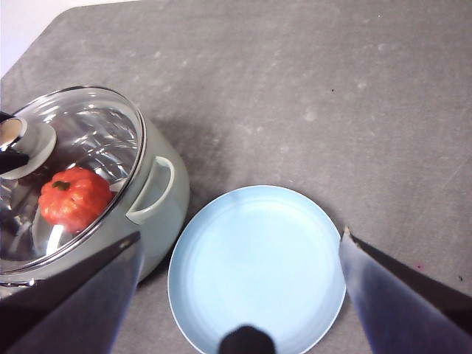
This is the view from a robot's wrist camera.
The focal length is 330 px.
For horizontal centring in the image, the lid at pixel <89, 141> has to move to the right.
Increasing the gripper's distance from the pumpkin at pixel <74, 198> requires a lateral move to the right.
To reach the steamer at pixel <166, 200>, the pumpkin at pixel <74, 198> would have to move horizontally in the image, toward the right.
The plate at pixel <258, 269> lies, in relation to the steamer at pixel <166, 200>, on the right side of it in the image.
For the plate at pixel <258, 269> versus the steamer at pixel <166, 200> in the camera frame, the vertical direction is down.
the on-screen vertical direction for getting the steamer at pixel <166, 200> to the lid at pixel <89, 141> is up
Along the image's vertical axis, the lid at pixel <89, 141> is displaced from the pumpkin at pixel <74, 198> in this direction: up.
